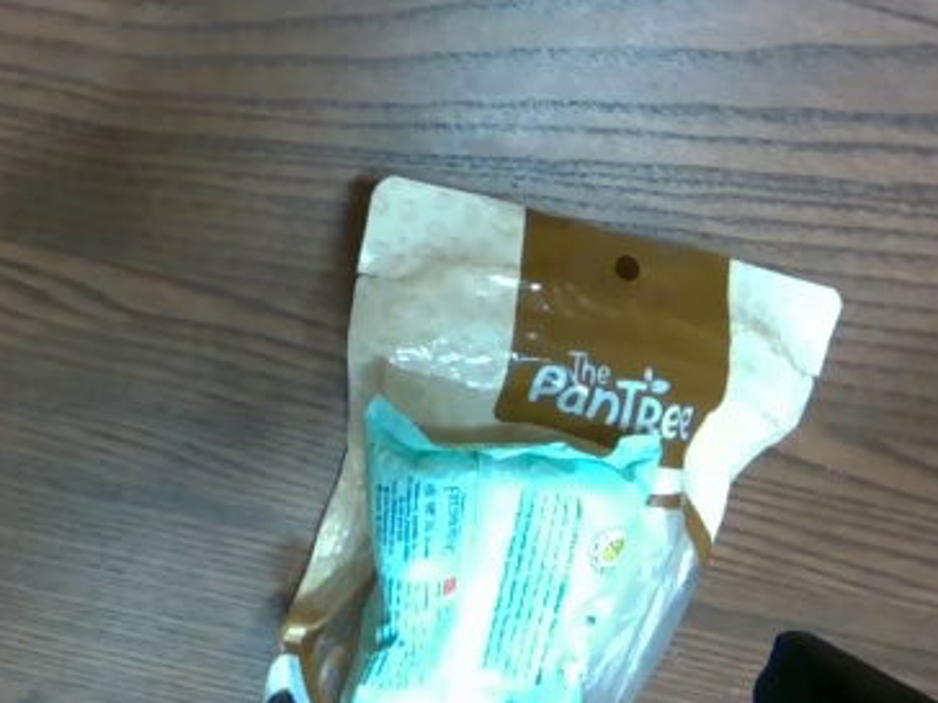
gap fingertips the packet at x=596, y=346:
15 cm.
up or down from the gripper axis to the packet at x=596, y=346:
Down.
